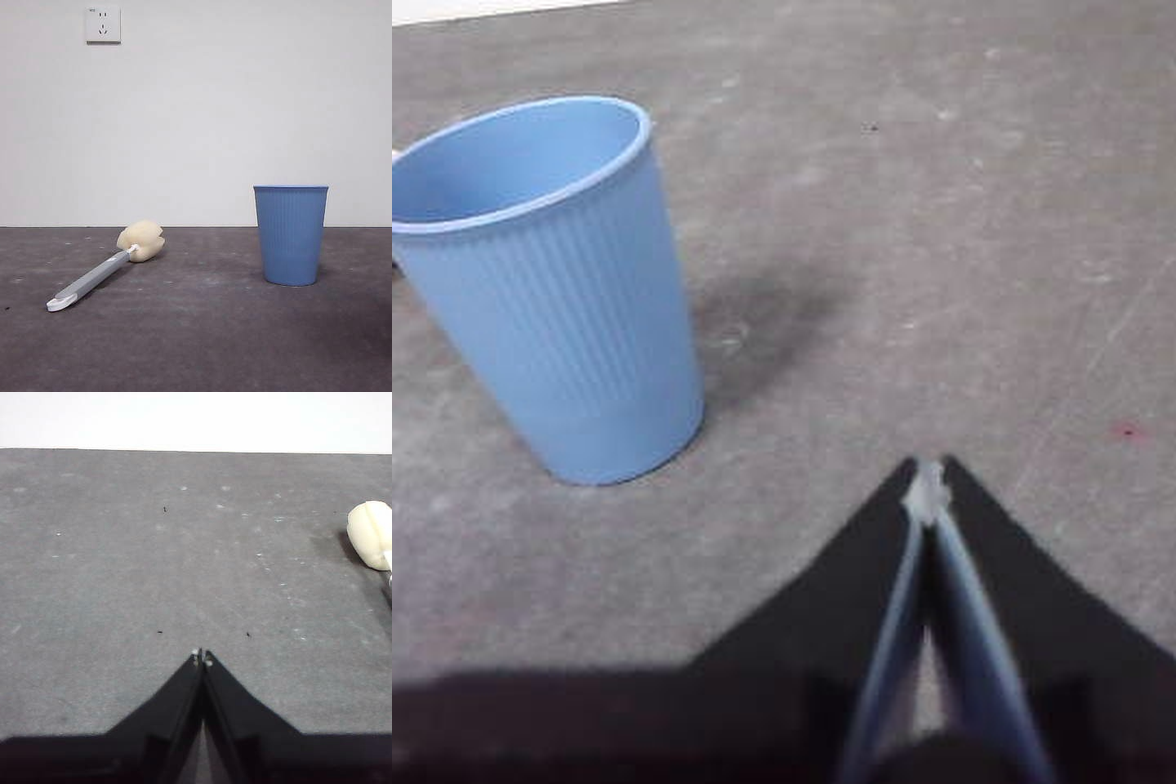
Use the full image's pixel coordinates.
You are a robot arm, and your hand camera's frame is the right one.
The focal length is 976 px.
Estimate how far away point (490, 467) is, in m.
0.333
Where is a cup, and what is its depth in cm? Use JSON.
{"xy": [547, 285], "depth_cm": 26.7}
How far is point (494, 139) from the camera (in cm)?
31.3
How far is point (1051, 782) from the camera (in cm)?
6.9
